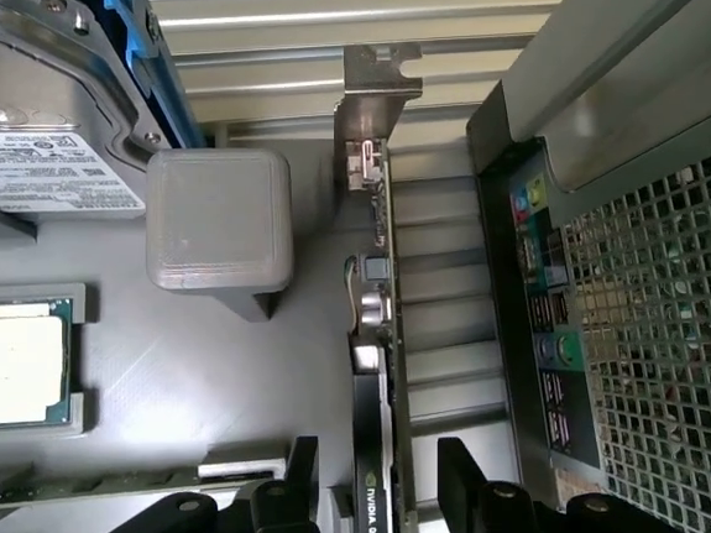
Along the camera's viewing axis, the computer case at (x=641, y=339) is 6 inches out.
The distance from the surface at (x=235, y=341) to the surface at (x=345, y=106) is 5 inches.
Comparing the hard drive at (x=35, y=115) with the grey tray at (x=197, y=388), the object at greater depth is the grey tray.
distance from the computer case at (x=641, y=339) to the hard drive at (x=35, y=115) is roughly 8 inches
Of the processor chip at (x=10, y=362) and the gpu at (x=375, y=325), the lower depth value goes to the gpu.
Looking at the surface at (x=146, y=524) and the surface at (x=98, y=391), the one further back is the surface at (x=98, y=391).
